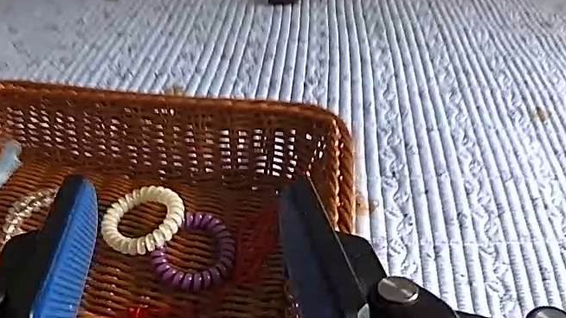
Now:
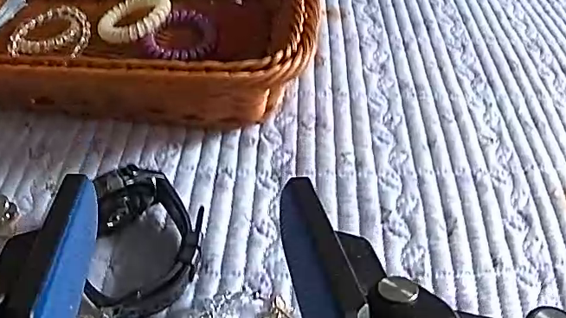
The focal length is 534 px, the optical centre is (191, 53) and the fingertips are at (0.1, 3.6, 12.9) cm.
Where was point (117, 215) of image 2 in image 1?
out of view
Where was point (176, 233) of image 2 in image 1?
out of view
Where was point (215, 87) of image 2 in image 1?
out of view
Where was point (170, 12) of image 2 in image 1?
[182, 219]
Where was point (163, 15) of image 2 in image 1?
[174, 227]
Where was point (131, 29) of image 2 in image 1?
[140, 242]
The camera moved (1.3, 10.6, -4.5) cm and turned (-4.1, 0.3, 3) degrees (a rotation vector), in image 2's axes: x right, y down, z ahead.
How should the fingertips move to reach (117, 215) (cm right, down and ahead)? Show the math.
Same point in image 1: out of view, so can't triangulate
Estimated depth ≈ 24.5 cm
Right of the camera ≈ -3.6 cm
Down from the camera ≈ 7.8 cm
Offset = (right, down, depth) - fingertips = (-3.6, 7.8, 24.5) - (0.1, 3.6, 12.9) = (-3.7, 4.2, 11.6) cm
Between the fingers? no
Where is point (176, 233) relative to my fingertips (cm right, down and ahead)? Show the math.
Same point in image 1: out of view, so can't triangulate
Estimated depth ≈ 25.5 cm
Right of the camera ≈ -0.8 cm
Down from the camera ≈ 9.0 cm
Offset = (right, down, depth) - fingertips = (-0.8, 9.0, 25.5) - (0.1, 3.6, 12.9) = (-0.9, 5.4, 12.6) cm
Between the fingers? no
